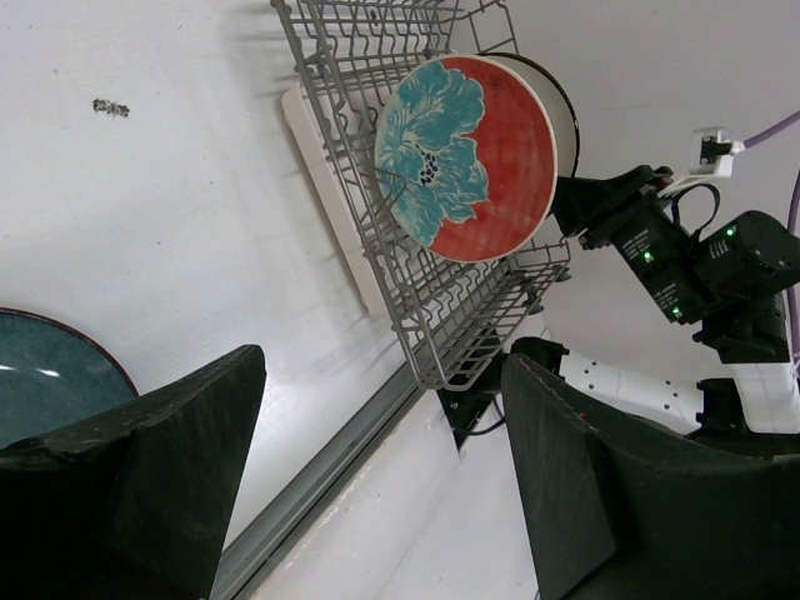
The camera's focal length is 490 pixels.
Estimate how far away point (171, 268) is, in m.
0.43
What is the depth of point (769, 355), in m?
0.46
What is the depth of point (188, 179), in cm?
45.4
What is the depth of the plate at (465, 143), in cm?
51.1
